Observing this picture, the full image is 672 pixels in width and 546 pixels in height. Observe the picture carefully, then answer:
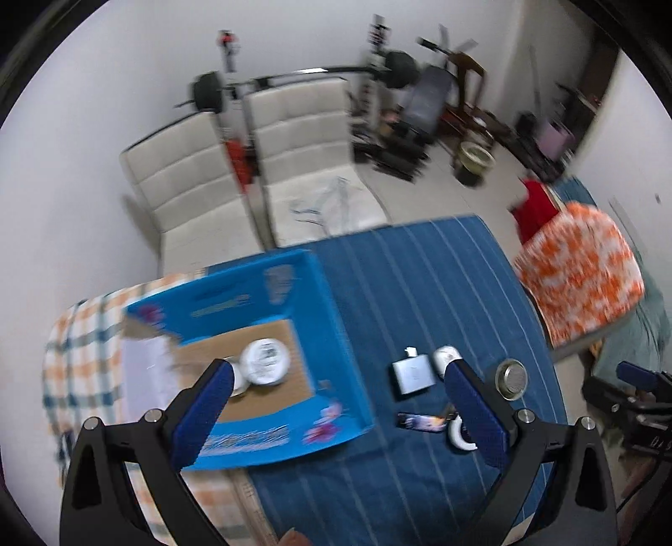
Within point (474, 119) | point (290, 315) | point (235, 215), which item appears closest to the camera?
point (290, 315)

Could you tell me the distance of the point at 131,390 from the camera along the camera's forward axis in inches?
10.41

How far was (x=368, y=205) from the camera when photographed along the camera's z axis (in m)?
0.94

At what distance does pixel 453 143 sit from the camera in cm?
195.0

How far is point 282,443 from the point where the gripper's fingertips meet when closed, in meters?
0.20

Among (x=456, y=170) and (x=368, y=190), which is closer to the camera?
(x=368, y=190)

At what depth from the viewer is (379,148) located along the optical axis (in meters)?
1.65

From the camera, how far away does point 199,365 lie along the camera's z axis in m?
0.37

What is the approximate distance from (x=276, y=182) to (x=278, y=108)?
32.8 cm

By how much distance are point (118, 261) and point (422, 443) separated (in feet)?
3.72

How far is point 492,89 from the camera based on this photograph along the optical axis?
5.597 feet

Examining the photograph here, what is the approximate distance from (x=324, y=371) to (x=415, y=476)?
0.22 meters

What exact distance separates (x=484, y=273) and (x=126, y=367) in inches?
25.90

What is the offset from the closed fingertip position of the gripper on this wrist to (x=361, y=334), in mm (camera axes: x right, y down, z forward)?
(39, 46, 277)

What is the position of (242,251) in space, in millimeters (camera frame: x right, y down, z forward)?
(-331, -116, 846)

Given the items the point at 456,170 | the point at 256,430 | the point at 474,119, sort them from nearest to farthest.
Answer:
the point at 256,430 → the point at 474,119 → the point at 456,170

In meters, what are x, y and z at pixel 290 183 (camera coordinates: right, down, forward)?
(-0.201, -0.425, 1.007)

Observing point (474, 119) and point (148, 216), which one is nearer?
point (148, 216)

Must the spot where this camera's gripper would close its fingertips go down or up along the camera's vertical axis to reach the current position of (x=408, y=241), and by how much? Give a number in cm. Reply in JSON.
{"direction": "up", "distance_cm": 12.1}

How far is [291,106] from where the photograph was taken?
78.2 centimetres

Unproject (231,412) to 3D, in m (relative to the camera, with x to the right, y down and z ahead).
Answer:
(-0.167, 0.200, 0.341)

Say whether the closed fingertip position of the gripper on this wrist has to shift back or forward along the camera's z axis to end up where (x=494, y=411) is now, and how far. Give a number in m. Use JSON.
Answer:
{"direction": "back", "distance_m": 0.064}

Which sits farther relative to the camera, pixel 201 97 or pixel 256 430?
pixel 201 97

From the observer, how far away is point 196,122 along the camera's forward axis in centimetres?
67.5

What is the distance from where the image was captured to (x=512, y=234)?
1450 millimetres

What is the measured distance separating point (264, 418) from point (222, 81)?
6.282ft

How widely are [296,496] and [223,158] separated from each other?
103.5 centimetres
